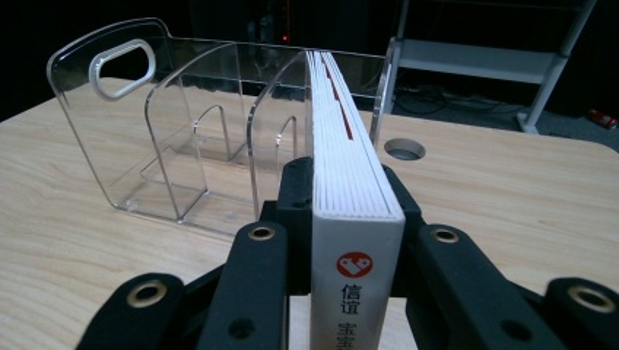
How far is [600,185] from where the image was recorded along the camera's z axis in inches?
13.18

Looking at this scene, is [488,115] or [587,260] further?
[488,115]

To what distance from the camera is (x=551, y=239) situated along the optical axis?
10.94 inches

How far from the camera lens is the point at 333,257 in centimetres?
7.0

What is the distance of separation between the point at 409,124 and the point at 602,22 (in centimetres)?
175.3

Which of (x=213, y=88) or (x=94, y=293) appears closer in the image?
(x=94, y=293)

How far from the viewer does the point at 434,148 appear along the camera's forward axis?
0.393m

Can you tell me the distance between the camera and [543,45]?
1.478 m

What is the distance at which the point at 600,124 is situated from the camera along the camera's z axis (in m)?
1.685

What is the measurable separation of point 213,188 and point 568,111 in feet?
6.995

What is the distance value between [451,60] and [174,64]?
1.579 metres

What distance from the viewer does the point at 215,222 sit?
0.294 m

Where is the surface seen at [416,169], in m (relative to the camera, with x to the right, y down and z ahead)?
(0.121, -0.005, 0.358)

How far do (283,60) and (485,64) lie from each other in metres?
1.592

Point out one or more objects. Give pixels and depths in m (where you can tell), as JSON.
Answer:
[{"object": "white book", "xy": [345, 159], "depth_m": 0.088}, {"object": "clear plastic file rack", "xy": [197, 146]}]

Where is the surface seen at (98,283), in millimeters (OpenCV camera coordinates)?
(-164, 85, 246)

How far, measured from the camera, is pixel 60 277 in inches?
9.85

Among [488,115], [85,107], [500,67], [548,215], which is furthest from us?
[488,115]
